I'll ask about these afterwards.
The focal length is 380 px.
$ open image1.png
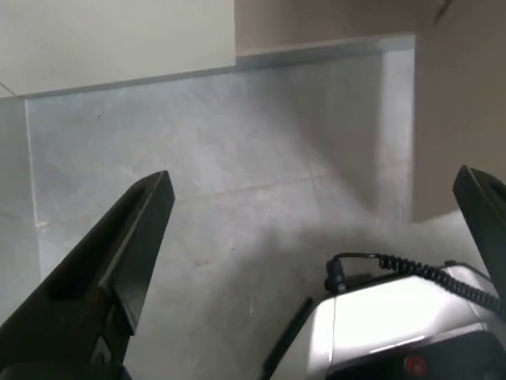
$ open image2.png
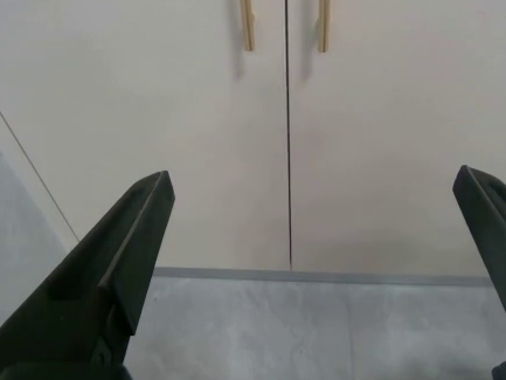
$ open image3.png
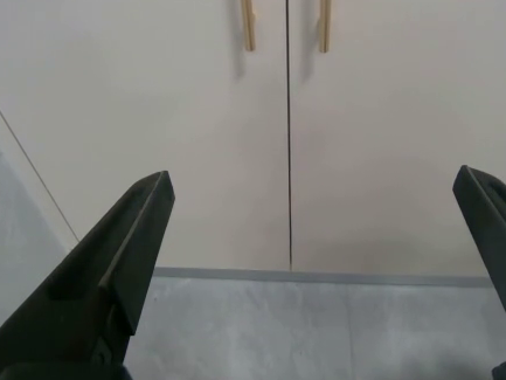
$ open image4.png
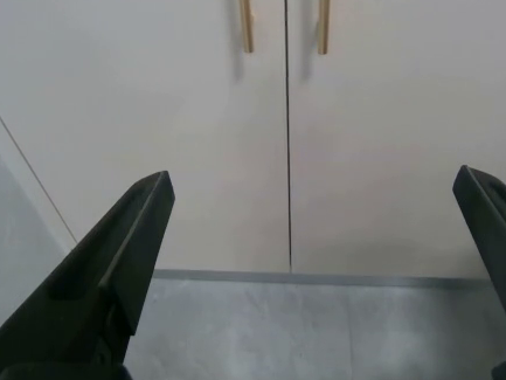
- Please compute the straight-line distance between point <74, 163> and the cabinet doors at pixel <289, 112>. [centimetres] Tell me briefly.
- approx 31.9 cm
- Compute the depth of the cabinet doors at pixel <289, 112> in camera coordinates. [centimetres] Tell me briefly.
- That's 47.7 cm.
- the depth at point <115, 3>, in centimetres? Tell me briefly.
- It's 40.9 cm away.
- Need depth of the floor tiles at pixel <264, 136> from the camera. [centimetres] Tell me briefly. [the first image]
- 82.3 cm, roughly.
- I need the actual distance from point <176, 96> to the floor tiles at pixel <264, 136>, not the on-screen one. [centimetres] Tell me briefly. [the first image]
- Best guess: 20.0 cm.
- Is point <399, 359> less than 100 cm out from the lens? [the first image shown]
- Yes.
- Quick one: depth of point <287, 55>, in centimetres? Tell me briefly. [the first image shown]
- The camera is 76.0 cm from point <287, 55>.
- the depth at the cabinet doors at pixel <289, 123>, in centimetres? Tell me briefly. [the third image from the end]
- About 49.4 cm from the camera.
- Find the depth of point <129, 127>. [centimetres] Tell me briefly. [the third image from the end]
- Its depth is about 52.1 cm.
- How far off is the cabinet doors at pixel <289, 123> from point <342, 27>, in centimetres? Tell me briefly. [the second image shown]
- I get 13.4 cm.
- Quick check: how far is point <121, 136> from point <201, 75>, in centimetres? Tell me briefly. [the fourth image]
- Just about 14.8 cm.
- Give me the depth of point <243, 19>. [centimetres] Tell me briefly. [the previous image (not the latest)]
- The depth is 40.5 cm.
